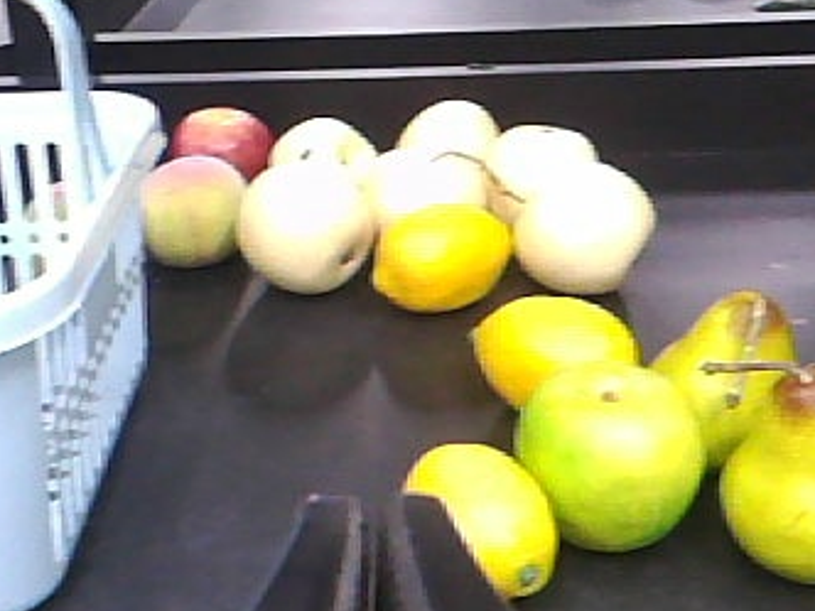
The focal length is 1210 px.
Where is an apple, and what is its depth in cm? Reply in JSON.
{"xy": [190, 197], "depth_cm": 79.7}
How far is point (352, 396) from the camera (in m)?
0.665
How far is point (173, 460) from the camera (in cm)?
61.7
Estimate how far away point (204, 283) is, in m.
0.798
